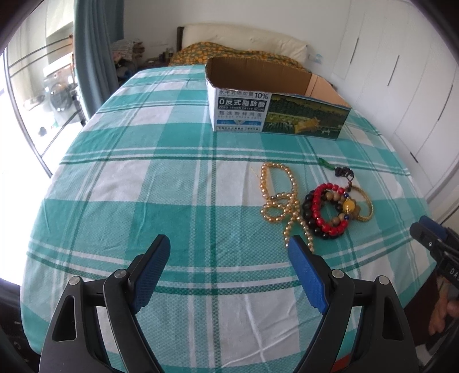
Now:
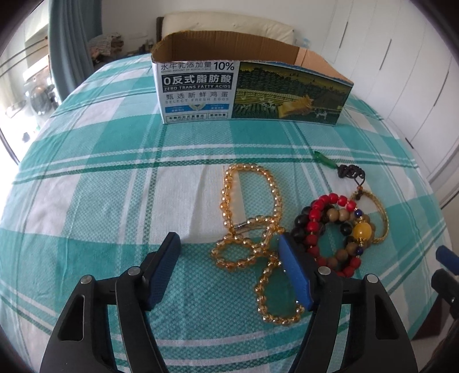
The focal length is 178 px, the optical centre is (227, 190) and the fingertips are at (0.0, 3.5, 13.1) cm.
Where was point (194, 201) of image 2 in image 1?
[243, 182]
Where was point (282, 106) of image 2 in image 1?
[297, 125]
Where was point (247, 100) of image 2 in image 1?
[273, 119]
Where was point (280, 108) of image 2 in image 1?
[296, 126]
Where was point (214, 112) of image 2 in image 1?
[250, 127]
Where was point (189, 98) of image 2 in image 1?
[235, 115]
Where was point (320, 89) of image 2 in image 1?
[325, 113]
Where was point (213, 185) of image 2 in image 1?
[254, 174]
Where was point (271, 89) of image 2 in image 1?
[290, 112]
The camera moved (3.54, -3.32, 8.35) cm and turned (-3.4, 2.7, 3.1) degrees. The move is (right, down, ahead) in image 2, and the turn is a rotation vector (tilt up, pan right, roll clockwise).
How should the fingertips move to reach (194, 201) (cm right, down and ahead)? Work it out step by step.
Same point in image 1: (243, 182)
Lens distortion: small
Corrected for the turn = (243, 182) rotated by (3.4, -2.7, -3.1) degrees = (234, 171)
Parallax in x = 234 − 194 = 40 px
Pixels from centre = 234 − 227 = 7 px
Depth = (focal length × move right − pixels from centre × move ahead) ÷ parallax = (178 × 3.54 − 7 × 8.35) ÷ 40 = (630.12 − 58.45) ÷ 40 = 571.67 ÷ 40 = 14.3 cm
Right of the camera = (x − centre x) × depth ÷ focal length = (194 − 227) × 14.3 ÷ 178 = -2.7 cm
Down from the camera = (y − centre y) × depth ÷ focal length = (201 − 190) × 14.3 ÷ 178 = 0.9 cm
From the fingertips = (right, down, depth) − fingertips = (-2.7, 0.9, 14.3) − (0.0, 3.5, 13.1) = (-2.7, -2.6, 1.2) cm
Would closing now pinch that exact spot? no
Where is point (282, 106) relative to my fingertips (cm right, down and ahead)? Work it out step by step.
Same point in image 1: (297, 125)
Lens distortion: too large to triangulate
Depth ≈ 20.6 cm
Right of the camera ≈ 7.1 cm
Down from the camera ≈ -10.9 cm
From the fingertips = (right, down, depth) − fingertips = (7.1, -10.9, 20.6) − (0.0, 3.5, 13.1) = (7.1, -14.4, 7.5) cm
Would closing now pinch that exact spot? no
